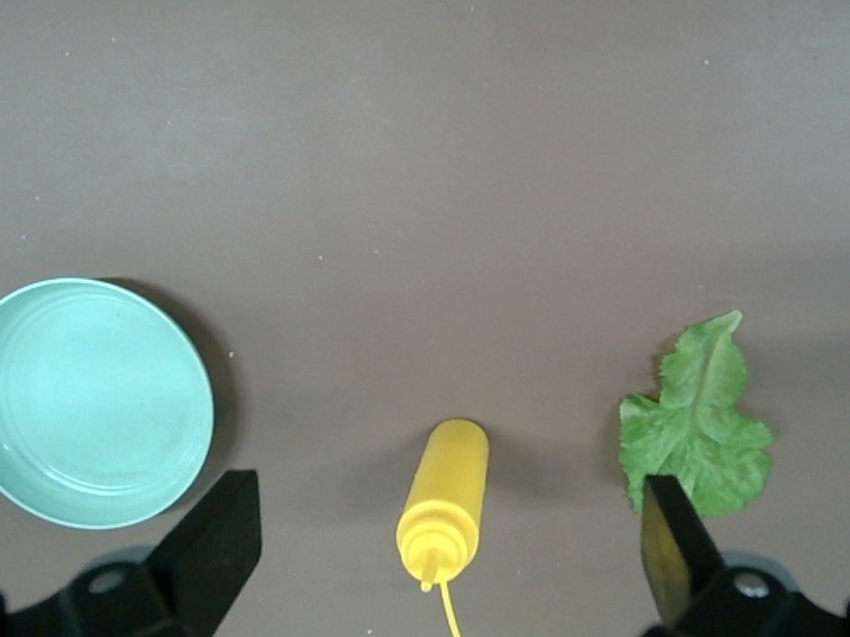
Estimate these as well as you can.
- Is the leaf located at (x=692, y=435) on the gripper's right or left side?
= right
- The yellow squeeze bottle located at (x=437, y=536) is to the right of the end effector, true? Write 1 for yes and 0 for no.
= 0
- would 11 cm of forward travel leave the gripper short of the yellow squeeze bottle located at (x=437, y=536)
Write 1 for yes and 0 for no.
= 1
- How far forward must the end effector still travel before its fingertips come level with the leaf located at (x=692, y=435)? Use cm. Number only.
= 31.2
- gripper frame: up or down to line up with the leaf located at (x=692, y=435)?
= down
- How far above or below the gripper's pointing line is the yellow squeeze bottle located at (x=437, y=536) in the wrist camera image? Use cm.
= 12.0 down
